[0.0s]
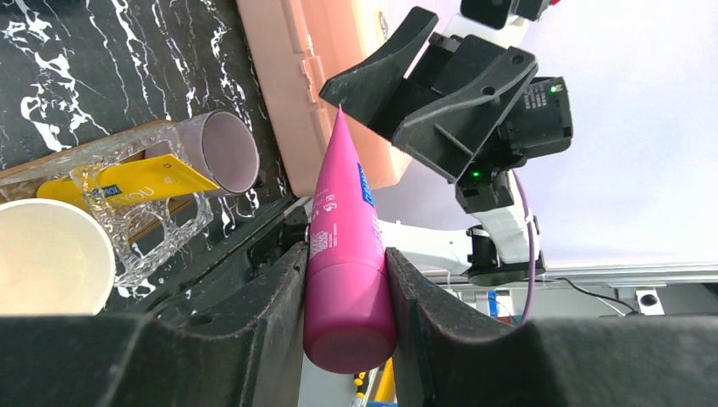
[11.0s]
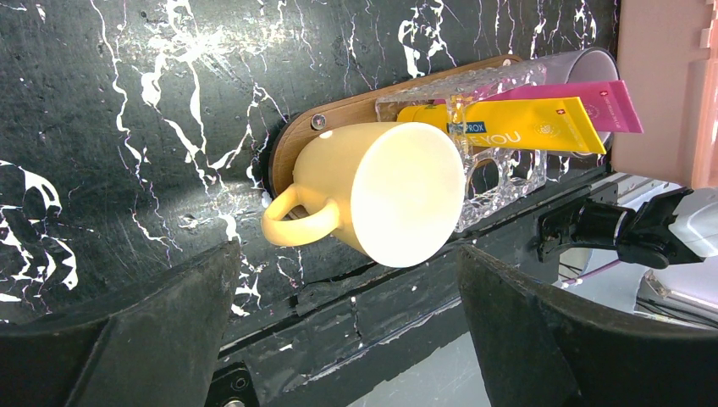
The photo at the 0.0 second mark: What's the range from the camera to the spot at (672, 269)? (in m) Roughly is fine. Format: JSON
{"result_m": 0.73}
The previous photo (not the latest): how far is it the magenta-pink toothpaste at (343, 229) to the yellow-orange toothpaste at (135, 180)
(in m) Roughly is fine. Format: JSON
{"result_m": 0.18}
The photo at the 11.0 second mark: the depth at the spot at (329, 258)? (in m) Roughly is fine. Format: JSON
{"result_m": 0.33}
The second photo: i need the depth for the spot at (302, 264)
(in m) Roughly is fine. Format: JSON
{"result_m": 0.32}
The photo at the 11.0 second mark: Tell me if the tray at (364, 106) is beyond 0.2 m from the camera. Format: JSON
{"result": true}
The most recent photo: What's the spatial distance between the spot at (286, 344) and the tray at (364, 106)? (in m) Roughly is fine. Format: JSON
{"result_m": 0.22}
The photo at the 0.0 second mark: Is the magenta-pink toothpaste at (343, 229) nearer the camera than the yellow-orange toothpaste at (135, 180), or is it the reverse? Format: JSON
{"result": "magenta-pink toothpaste"}
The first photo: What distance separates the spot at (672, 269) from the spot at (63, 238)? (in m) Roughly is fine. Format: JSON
{"result_m": 0.97}
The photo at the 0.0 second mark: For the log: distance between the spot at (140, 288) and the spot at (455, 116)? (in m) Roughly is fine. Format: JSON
{"result_m": 0.36}
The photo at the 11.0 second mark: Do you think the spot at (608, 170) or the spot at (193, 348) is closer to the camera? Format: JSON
{"result": "spot at (193, 348)"}
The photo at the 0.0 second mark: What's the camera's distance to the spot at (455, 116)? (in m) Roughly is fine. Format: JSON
{"result_m": 0.24}
